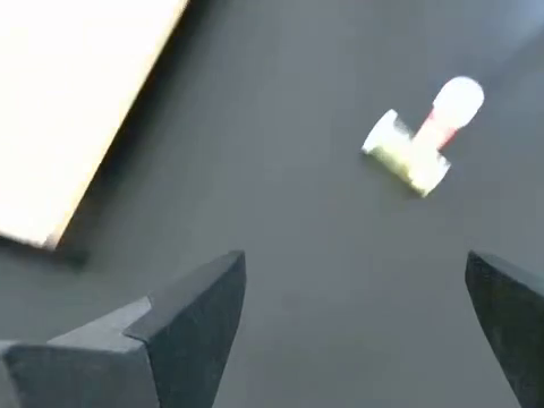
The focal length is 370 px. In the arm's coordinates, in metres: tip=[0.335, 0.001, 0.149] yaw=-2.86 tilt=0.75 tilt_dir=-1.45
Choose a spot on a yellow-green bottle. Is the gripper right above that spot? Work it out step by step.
Yellow-green bottle: pixel (406, 153)
Going straight down, the gripper lands at: (303, 320)
Gap right in the image ≈ 0.074 m
Gap up in the image ≈ 0.121 m
Image right, in the arm's axes = (cos(yaw), sin(yaw)) = (cos(-2.86), sin(-2.86)) = (-0.961, -0.278)
Image up, in the arm's axes = (-sin(yaw), cos(yaw)) = (0.278, -0.961)
Move = gap right × image right + gap up × image up = 0.074 × (-0.961, -0.278) + 0.121 × (0.278, -0.961) = (-0.037, -0.137) m
New position = tip + move = (0.335, 0.001) + (-0.037, -0.137) = (0.298, -0.136) m
Length of the move = √((-0.037)² + (-0.137)²) = 0.142 m
Lined up (within 0.02 m)? 0.142 ≥ 0.02, so no
